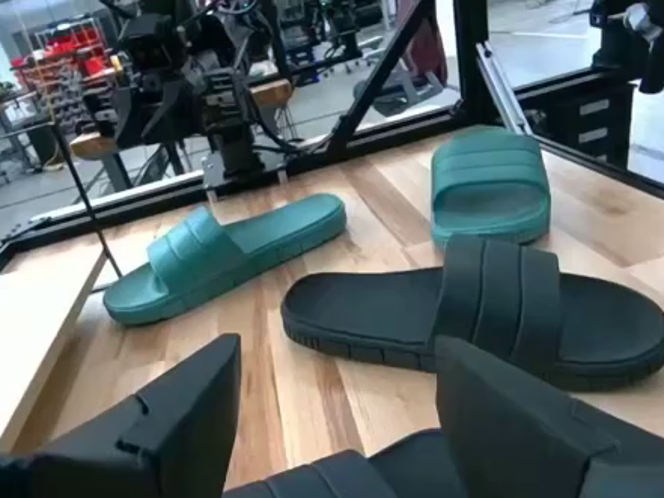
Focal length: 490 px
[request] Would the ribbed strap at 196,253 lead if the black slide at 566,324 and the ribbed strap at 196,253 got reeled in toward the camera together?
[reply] no
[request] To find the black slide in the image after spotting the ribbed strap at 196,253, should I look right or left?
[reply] right
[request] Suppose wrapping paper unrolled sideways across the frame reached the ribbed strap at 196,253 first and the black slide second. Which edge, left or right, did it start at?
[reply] left
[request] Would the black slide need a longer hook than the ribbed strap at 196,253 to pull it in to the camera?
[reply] no
